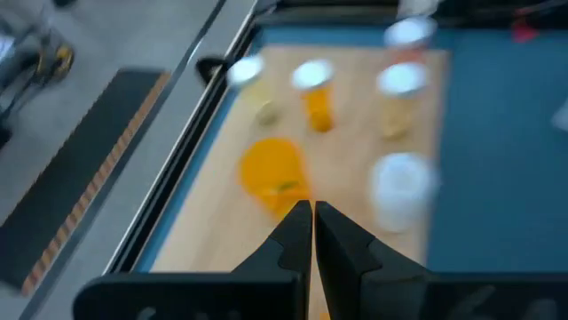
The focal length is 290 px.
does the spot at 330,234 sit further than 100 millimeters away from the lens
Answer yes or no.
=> no
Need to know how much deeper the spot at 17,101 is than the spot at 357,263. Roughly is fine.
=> 2171 millimeters behind.
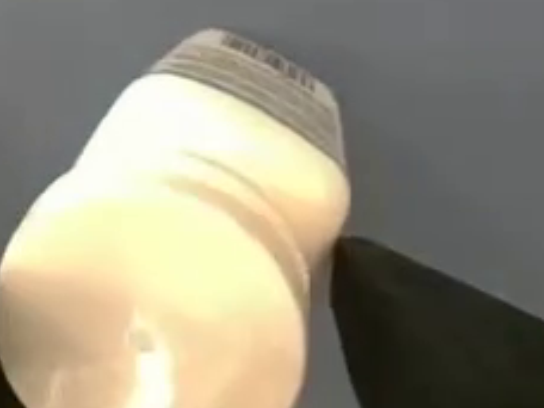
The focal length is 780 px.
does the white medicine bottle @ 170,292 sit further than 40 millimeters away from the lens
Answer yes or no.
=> yes
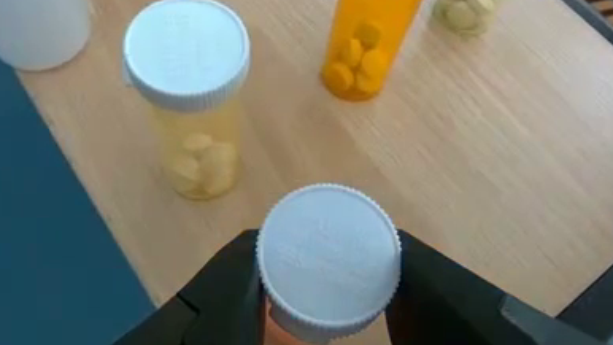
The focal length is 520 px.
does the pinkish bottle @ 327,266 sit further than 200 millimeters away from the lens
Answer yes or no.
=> no
